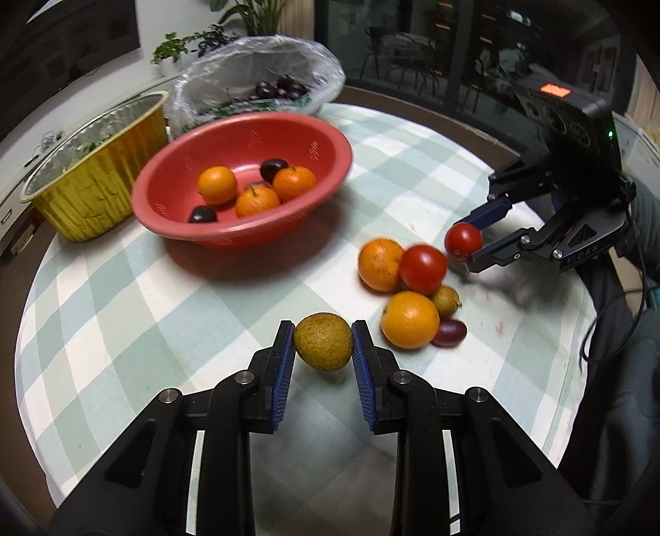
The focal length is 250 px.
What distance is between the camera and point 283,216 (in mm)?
147

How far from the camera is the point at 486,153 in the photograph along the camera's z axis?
5.033 feet

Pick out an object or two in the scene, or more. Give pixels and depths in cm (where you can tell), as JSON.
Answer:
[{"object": "gold foil tub", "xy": [89, 194]}, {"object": "brownish-green round fruit", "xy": [323, 341], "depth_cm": 10.5}, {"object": "red bowl", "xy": [318, 136], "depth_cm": 23.0}, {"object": "big tomato", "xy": [423, 269], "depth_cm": 14.0}]

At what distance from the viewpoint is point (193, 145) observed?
0.736 feet

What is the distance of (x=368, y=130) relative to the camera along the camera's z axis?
1.148 feet

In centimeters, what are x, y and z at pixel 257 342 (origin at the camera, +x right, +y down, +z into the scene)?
(-4.2, 4.8, 15.5)

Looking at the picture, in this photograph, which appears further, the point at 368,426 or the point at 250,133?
the point at 250,133

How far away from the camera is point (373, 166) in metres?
0.281

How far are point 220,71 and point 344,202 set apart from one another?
30.0cm

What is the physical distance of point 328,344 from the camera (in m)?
0.105

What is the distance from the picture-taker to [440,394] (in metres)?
0.070

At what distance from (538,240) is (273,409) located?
19.0 cm

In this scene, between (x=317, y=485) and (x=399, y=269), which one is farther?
(x=399, y=269)

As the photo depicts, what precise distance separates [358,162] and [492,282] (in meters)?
0.201

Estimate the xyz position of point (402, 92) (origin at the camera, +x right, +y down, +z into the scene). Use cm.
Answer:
(77.6, -168.4, 194.0)

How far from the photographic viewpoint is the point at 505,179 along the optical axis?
0.584 ft

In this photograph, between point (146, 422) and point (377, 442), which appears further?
point (377, 442)
